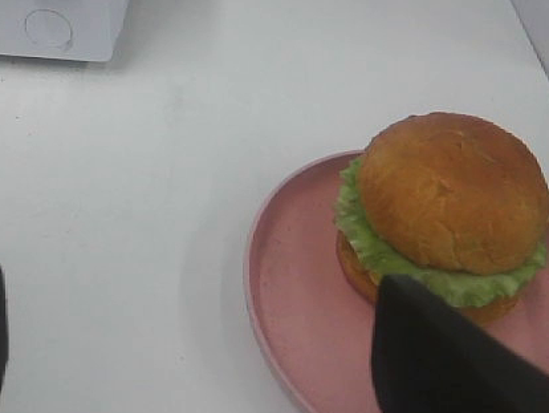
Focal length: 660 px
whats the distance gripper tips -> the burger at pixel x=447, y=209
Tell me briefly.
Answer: About 24.5 cm.
